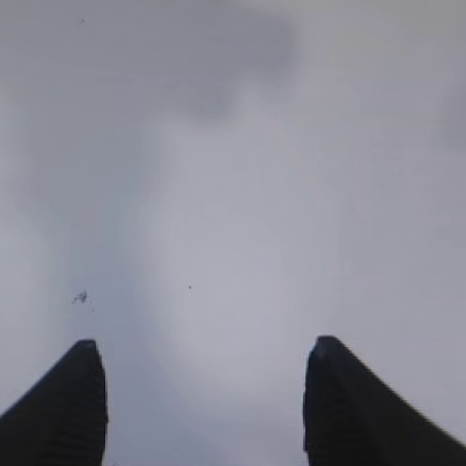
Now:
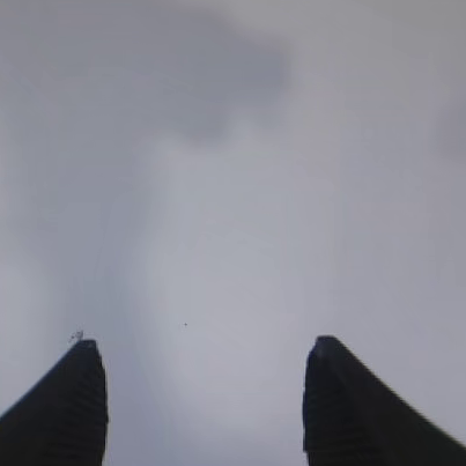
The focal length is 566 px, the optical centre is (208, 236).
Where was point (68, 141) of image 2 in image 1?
[70, 99]
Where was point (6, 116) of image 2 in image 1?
[6, 72]
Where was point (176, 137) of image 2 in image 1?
[180, 95]
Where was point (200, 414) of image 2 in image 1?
[203, 377]
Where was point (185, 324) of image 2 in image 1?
[188, 287]
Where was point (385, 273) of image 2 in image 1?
[392, 237]
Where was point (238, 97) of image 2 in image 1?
[244, 54]
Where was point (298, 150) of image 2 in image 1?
[306, 110]
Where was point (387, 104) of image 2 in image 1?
[398, 62]
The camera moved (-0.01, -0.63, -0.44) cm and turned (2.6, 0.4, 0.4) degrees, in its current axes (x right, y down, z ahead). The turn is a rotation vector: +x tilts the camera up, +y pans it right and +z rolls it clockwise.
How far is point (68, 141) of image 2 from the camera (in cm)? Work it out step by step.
Same point in image 1: (70, 99)
Lens distortion: small
Corrected for the turn = (70, 99) rotated by (-2.6, -0.4, -0.4) degrees = (66, 127)
Shift in y = 127 - 141 = -14 px
Pixels from centre = 127 - 236 = -109 px
Depth = (focal length × move down - pixels from centre × move ahead) / shift = (566 × (-0.63) - (-109) × (-0.44)) / (-14) = (-356.58 - 47.96) / (-14) = -404.54 / (-14) = 28.9 cm
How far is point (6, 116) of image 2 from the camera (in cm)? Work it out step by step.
Same point in image 1: (6, 72)
Lens distortion: small
Corrected for the turn = (6, 72) rotated by (-2.6, -0.4, -0.4) degrees = (3, 101)
Shift in y = 101 - 116 = -15 px
Pixels from centre = 101 - 236 = -135 px
Depth = (focal length × move down - pixels from centre × move ahead) / shift = (566 × (-0.63) - (-135) × (-0.44)) / (-15) = (-356.58 - 59.4) / (-15) = -415.98 / (-15) = 27.7 cm
